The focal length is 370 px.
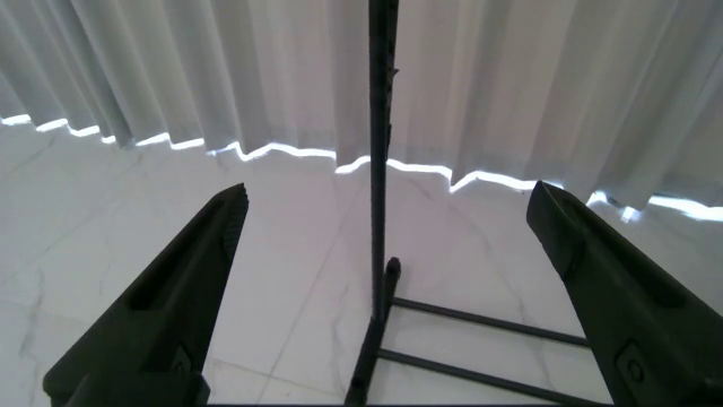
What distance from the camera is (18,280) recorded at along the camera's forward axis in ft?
3.190

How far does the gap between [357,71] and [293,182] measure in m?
0.434

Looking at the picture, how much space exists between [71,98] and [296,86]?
101.5cm

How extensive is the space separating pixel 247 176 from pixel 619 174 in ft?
3.984

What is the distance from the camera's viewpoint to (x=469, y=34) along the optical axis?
1.014 m

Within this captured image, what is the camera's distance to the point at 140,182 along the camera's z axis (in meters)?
1.304

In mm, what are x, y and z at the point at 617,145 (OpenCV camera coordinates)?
(745, -172, 1059)

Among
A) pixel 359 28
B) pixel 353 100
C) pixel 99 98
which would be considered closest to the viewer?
pixel 359 28

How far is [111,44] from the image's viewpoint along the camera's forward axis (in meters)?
1.294

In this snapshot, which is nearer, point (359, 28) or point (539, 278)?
point (539, 278)

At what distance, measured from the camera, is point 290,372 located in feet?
2.562

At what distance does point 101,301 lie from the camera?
36.22 inches

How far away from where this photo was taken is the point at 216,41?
1197mm

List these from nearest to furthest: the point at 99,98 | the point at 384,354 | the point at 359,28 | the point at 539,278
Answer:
the point at 384,354, the point at 539,278, the point at 359,28, the point at 99,98

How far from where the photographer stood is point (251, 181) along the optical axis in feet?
4.180

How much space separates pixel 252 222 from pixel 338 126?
1.422ft

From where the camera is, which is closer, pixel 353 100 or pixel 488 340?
pixel 488 340

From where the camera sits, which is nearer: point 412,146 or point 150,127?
point 412,146

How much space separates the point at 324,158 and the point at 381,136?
3.084 ft

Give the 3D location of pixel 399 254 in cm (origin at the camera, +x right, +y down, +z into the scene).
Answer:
(10.9, 14.3, 103.8)

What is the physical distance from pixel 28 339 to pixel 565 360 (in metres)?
1.214

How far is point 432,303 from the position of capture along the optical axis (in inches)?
35.90

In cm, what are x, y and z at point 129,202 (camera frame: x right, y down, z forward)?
(-78.0, -0.5, 122.3)
